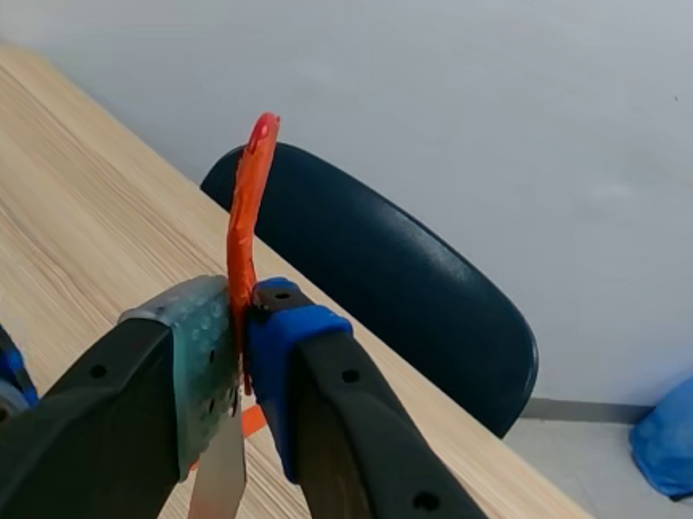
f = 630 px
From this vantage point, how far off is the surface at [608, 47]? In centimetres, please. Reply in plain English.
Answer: Relative to the camera, the surface at [608, 47] sits at a depth of 106.4 centimetres.
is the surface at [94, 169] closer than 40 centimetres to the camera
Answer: No
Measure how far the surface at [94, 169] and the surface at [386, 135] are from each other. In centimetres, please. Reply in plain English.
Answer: The segment joining the surface at [94, 169] and the surface at [386, 135] has a length of 53.3 centimetres.
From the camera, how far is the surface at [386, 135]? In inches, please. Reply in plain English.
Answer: The surface at [386, 135] is at a depth of 42.3 inches.
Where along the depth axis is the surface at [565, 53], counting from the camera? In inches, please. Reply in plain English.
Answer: The distance between the lens and the surface at [565, 53] is 41.4 inches.
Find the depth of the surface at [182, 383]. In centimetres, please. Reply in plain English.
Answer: In camera coordinates, the surface at [182, 383] has a depth of 10.3 centimetres.
